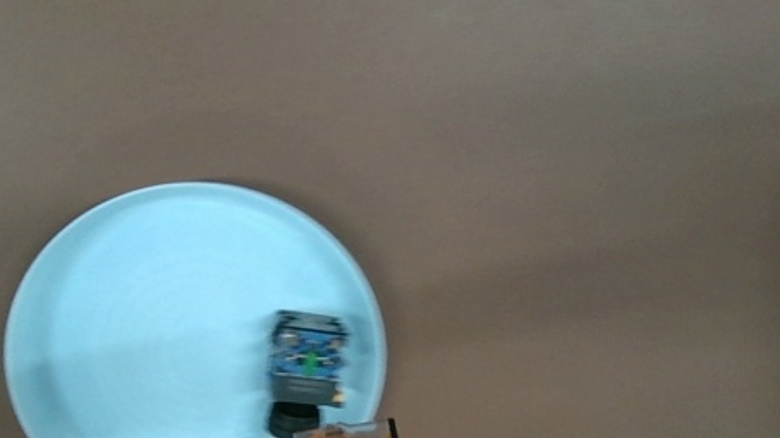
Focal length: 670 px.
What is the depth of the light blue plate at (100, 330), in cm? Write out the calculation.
Physical span ≈ 18.2 cm
Edge pixels: (5, 384), (360, 271)
Apparent span = √((360 − 5)² + (384 − 271)²) = 373 px
Depth = focal length × physical span ÷ apparent span = 670 × 18.2 ÷ 373 = 32.7 cm
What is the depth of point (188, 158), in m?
0.319
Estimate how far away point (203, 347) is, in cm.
34.7
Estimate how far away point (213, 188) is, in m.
0.307
